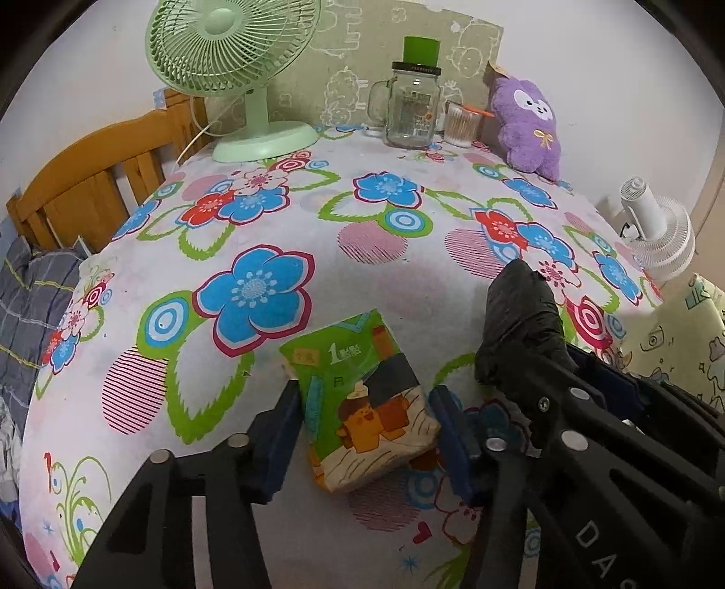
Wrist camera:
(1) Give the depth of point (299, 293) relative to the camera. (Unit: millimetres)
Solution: 174 mm
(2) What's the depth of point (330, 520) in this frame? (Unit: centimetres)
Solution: 9.7 cm
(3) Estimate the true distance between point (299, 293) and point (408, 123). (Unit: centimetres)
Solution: 32.6 cm
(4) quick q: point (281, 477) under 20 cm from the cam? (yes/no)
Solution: yes
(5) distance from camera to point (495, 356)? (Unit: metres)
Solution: 0.114 m
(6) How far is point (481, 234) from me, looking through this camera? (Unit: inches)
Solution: 9.1 in
